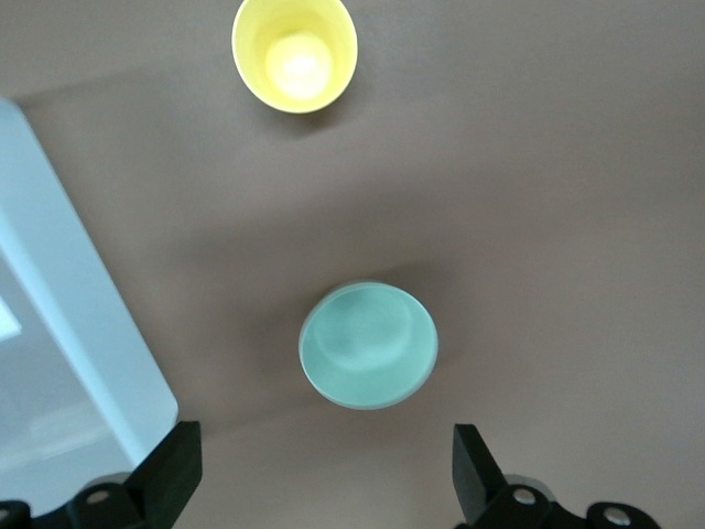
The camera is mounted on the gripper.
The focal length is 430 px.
- Point to a bowl, then give the depth in metres.
- (367,345), 0.422 meters
- Estimate the real-world distance between point (26,334) and point (255,338).
- 0.201 meters
